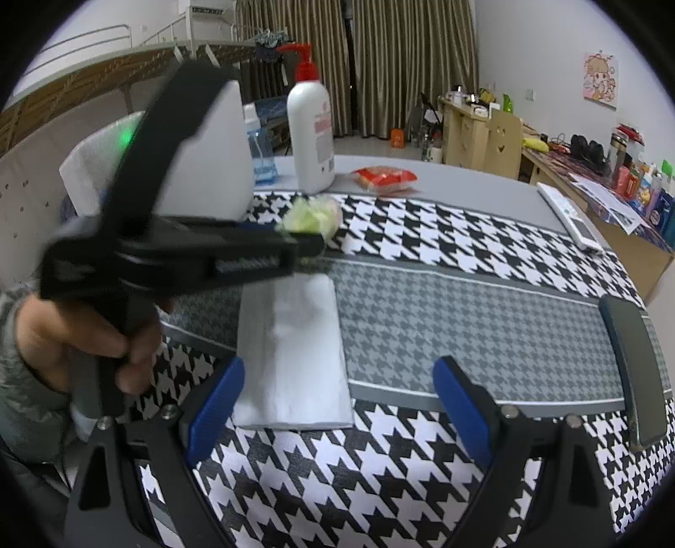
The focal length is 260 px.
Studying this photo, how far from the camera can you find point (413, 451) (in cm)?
11.2

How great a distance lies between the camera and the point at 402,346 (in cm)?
15.9

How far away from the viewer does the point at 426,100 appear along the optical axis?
2281 mm

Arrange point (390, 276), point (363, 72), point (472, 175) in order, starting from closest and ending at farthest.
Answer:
point (390, 276) < point (472, 175) < point (363, 72)

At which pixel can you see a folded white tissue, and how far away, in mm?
(291, 346), 149 mm

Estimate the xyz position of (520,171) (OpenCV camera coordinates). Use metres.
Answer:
(0.685, -0.434, 0.719)

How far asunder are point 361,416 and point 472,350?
84 mm

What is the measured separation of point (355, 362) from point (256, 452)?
8.1cm

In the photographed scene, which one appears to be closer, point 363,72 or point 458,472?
point 458,472

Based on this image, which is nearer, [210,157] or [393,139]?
[210,157]

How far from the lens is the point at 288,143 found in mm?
3123

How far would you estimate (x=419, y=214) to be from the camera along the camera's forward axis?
0.270 m

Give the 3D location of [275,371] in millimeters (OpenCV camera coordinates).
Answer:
(-35, 47, 137)

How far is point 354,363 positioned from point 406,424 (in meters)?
0.049

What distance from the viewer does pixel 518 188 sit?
33.6 cm

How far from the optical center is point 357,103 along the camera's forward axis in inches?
116.12

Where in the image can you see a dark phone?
(633, 363)

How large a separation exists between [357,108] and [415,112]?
87.8 cm

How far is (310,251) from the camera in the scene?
6.79 inches
